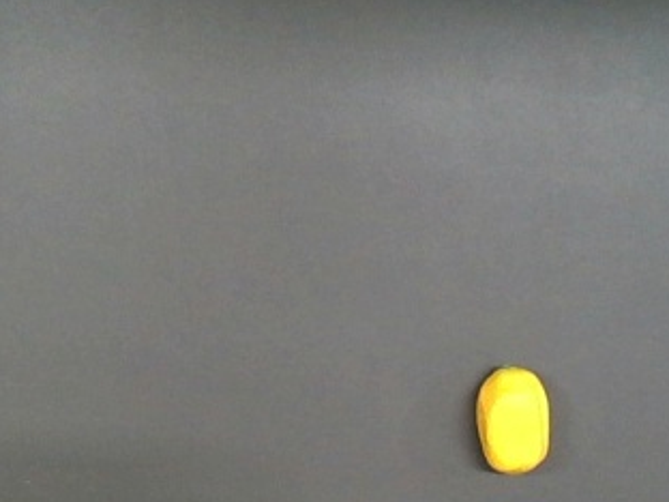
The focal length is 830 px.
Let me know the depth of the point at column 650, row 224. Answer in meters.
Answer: Approx. 0.620 meters
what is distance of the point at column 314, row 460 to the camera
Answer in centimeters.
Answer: Approx. 63.1 centimeters
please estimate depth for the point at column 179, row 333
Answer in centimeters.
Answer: Approx. 62.8 centimeters
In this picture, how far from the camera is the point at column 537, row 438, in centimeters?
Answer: Approx. 59.1 centimeters
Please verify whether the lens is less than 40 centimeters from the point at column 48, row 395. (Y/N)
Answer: N
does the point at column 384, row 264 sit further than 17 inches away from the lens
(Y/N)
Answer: Y
